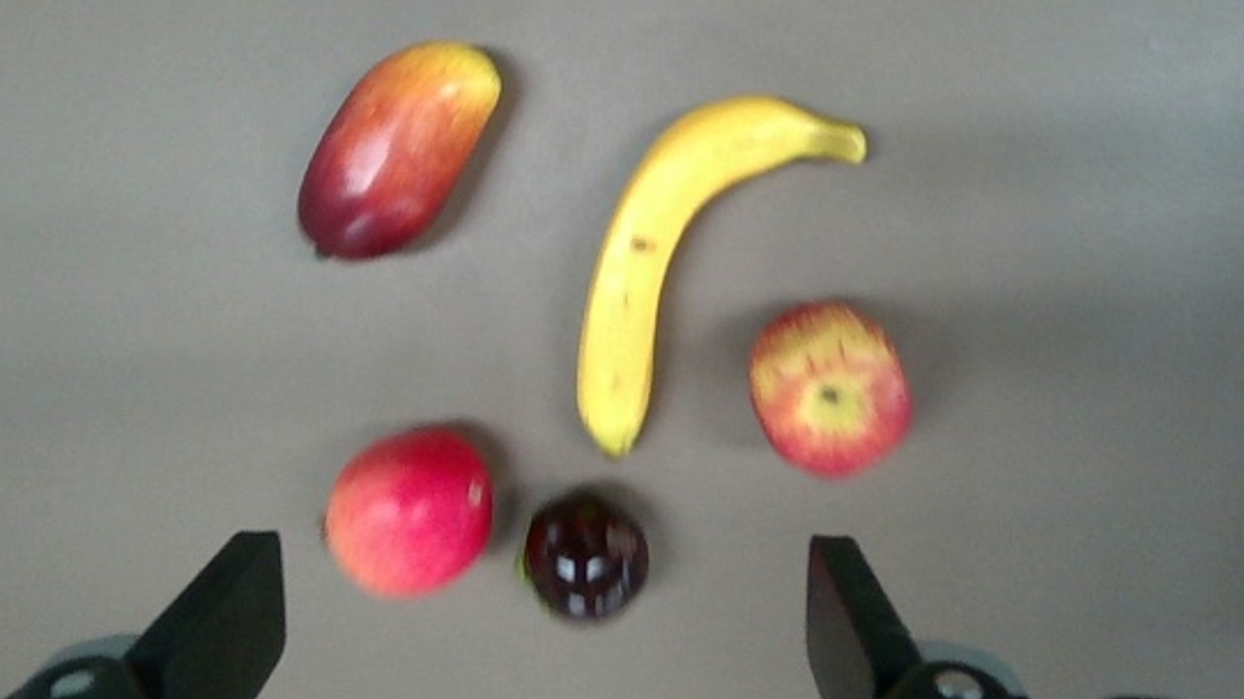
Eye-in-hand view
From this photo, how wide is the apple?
6.3 centimeters
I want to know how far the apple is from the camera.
37.1 centimeters
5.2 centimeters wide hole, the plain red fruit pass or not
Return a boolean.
false
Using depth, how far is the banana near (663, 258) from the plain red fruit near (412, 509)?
16.2 centimeters
